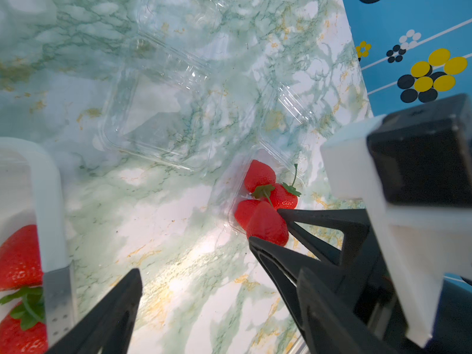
Right now, the white basket near (45, 190) is 9.5cm from the gripper tips.
In camera coordinates, the held strawberry near (268, 226) has a depth of 18.4cm.
Laterally, the held strawberry near (268, 226) lies away from the gripper tips by 4.8cm right.
